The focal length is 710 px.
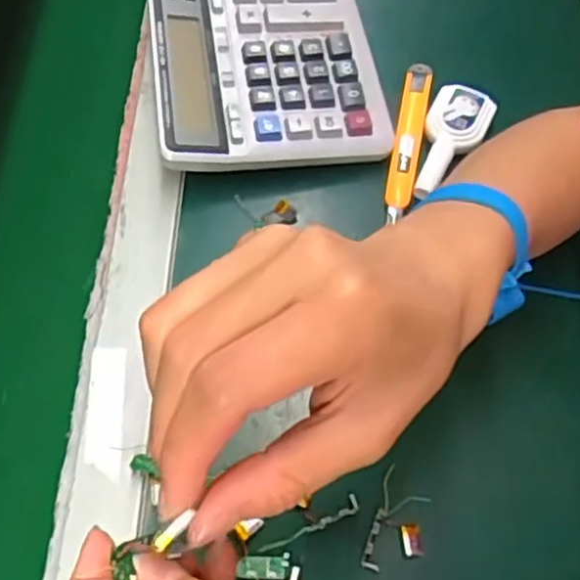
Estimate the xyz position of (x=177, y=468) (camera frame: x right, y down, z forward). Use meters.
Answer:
(-0.032, 0.049, 0.202)

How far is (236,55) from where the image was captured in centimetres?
48.0

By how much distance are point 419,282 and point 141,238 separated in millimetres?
269

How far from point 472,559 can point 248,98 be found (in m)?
0.30

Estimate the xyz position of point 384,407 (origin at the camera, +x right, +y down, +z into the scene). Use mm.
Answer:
(28, 34, 219)

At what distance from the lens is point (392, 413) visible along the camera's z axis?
22.3 centimetres

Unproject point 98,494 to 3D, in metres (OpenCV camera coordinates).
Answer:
(-0.104, 0.108, 0.392)

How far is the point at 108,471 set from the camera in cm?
39.5

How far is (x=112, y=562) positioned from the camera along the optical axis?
0.20m

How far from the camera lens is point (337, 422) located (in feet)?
0.70

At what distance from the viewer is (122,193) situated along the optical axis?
0.47 meters

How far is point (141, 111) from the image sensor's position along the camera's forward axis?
49.8 cm

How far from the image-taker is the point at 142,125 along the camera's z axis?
0.49 meters

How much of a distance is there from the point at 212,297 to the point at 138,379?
22.0cm

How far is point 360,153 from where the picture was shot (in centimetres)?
46.3

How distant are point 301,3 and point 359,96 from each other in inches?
3.62

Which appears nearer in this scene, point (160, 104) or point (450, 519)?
point (450, 519)

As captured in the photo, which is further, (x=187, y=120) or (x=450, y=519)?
(x=187, y=120)

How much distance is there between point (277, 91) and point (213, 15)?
0.08m

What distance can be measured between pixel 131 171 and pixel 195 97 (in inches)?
2.70
